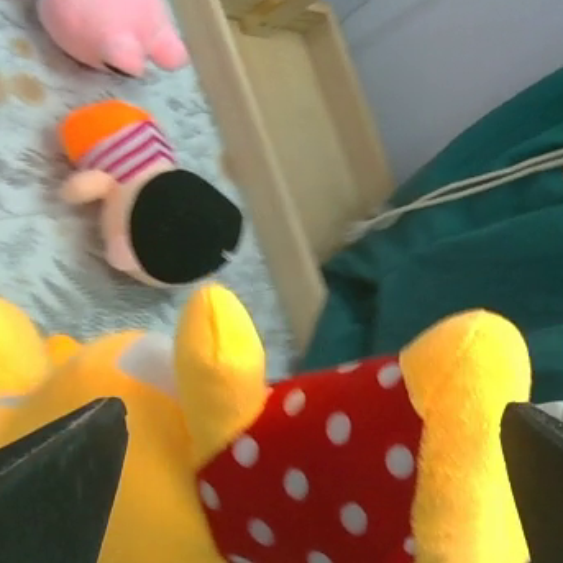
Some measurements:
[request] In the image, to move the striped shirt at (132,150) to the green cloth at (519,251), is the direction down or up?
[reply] down
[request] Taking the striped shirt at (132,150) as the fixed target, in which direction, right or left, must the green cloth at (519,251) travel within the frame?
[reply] left
